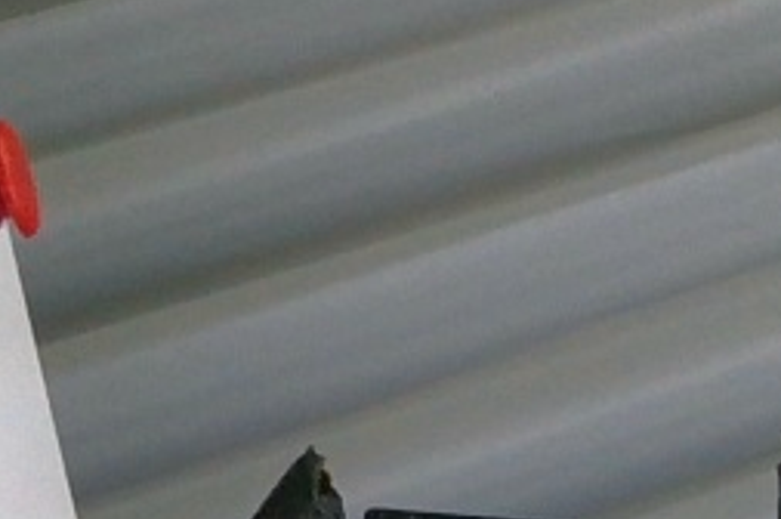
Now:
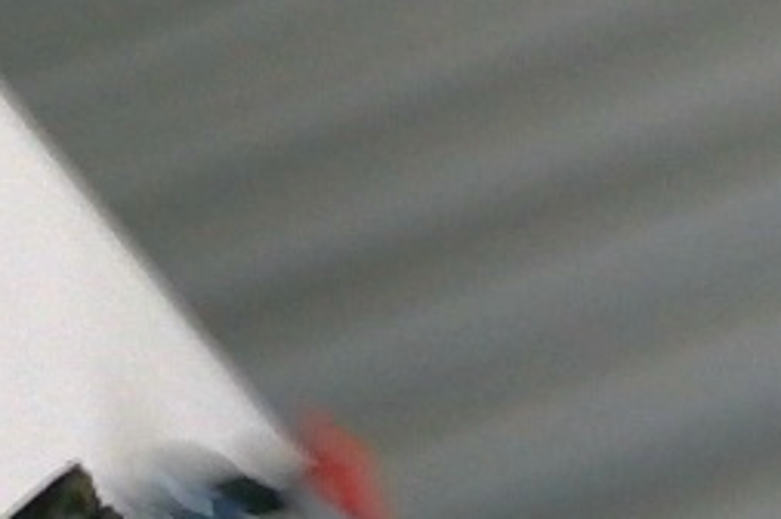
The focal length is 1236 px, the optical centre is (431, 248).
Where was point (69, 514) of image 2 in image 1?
on the gripper
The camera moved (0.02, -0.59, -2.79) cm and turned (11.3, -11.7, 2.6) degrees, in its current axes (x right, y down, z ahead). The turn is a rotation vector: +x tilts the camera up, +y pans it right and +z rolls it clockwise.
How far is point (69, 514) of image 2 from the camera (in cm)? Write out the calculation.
In image 1: it moves with the camera, so can't triangulate
Estimated depth ~ 9.4 cm
